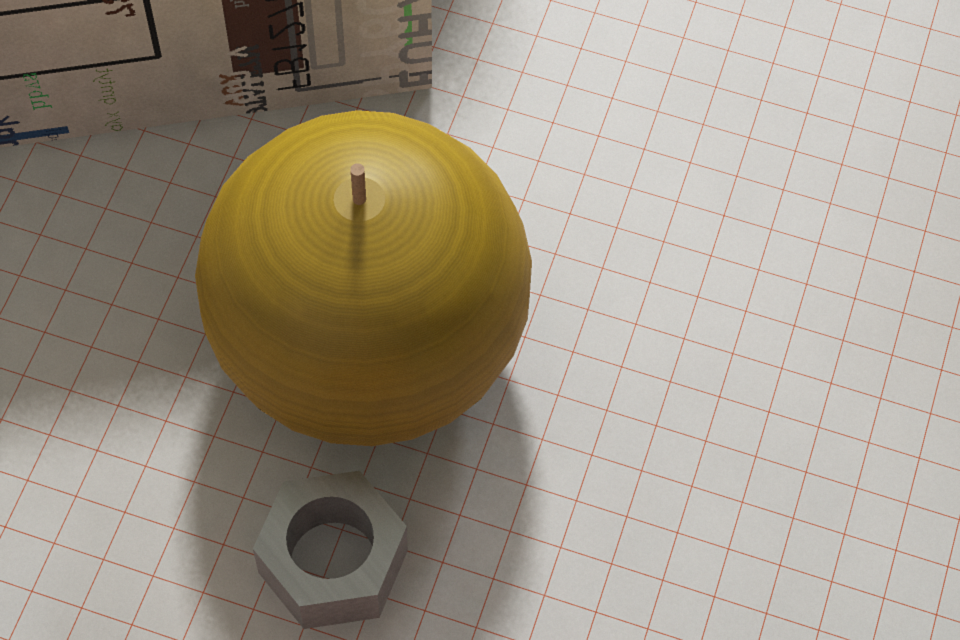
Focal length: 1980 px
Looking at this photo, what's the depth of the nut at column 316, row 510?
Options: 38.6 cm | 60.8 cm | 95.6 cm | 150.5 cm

38.6 cm

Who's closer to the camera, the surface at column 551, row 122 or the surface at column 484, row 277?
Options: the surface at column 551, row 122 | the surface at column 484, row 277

the surface at column 484, row 277

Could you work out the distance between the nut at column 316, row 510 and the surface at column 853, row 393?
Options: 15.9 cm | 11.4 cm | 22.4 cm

11.4 cm

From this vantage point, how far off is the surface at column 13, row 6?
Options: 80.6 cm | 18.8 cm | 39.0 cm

39.0 cm

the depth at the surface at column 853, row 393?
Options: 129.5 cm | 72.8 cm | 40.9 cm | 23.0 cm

40.9 cm

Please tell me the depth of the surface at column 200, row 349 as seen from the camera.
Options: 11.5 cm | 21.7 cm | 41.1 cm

41.1 cm

